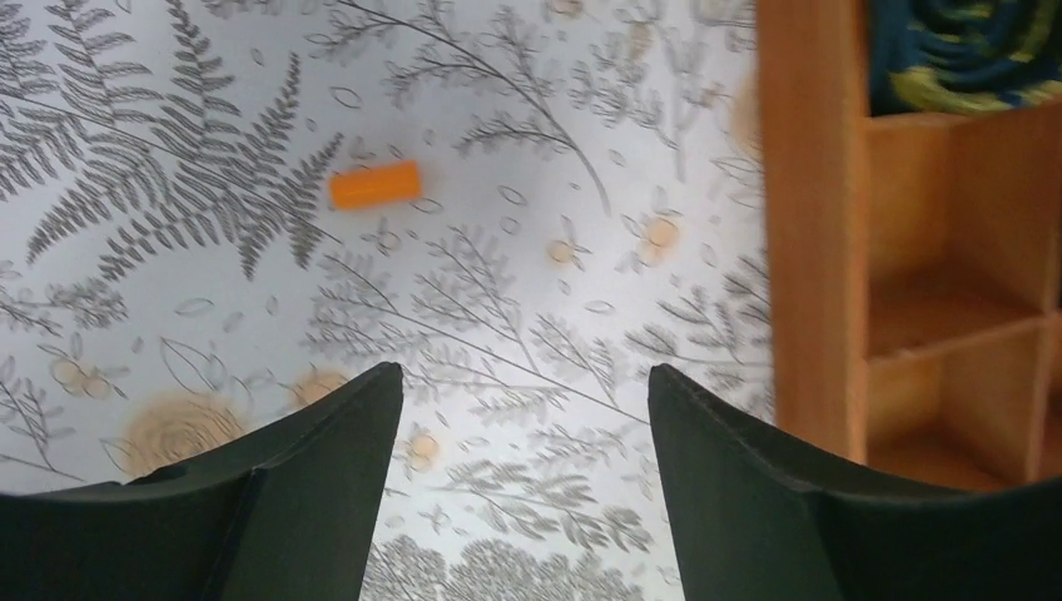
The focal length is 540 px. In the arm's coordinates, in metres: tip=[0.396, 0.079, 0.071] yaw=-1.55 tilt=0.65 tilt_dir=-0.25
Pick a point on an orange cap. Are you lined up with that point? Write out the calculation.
Orange cap: pixel (363, 188)
Going straight down, the gripper lands at: (491, 311)
Offset right in the picture ≈ -0.045 m
Offset up in the picture ≈ 0.048 m
Picture right, in the arm's axes = (cos(yaw), sin(yaw)) = (cos(-1.55), sin(-1.55)) = (0.021, -1.000)
Picture up, in the arm's axes = (-sin(yaw), cos(yaw)) = (1.000, 0.021)
Move = offset right × picture right + offset up × picture up = -0.045 × (0.021, -1.000) + 0.048 × (1.000, 0.021) = (0.047, 0.046) m
Target = tip + move = (0.396, 0.079) + (0.047, 0.046) = (0.443, 0.125) m
Length of the move = √(0.047² + 0.046²) = 0.066 m
Lined up (within 0.02 m)? 0.066 ≥ 0.02, so no
